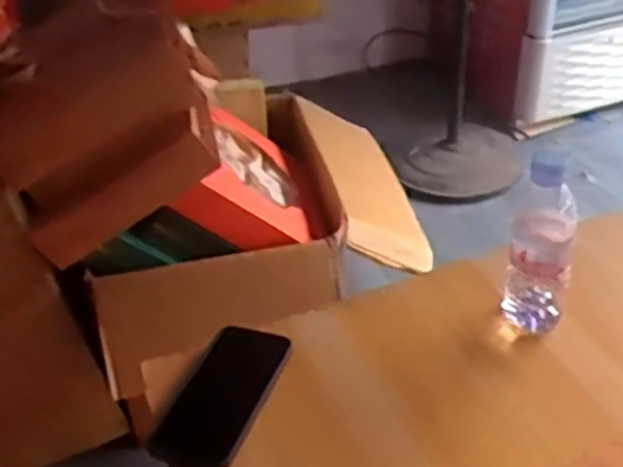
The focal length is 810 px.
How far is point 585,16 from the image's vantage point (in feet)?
7.852

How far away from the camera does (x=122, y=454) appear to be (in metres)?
1.549

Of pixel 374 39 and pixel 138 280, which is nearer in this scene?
pixel 138 280

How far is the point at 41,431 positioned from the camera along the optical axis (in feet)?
4.893

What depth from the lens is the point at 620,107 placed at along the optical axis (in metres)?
2.633

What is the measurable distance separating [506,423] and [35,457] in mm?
1068

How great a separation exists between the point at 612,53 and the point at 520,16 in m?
0.365

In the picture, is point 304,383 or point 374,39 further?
point 374,39

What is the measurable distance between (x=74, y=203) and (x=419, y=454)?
0.784 metres

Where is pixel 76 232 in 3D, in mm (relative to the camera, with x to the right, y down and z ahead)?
(-361, -1, 1288)

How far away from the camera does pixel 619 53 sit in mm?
2535

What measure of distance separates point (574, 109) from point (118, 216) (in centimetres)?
171.8

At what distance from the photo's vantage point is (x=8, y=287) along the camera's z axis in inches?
51.83

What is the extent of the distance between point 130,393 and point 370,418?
2.321ft

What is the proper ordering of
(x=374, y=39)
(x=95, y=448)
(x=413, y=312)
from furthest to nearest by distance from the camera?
(x=374, y=39) > (x=95, y=448) > (x=413, y=312)

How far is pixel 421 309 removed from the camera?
766mm

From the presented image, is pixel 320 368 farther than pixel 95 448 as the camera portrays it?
No

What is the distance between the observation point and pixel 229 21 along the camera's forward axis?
2.246m

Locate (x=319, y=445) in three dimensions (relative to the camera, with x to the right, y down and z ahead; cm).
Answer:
(0.7, 18.1, 69.0)

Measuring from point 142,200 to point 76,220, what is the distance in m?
0.115

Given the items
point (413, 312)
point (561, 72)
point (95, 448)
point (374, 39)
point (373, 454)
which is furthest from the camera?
point (374, 39)

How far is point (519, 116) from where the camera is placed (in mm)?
2487

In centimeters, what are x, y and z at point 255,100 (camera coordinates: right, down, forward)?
(-11.8, -28.4, 175.0)
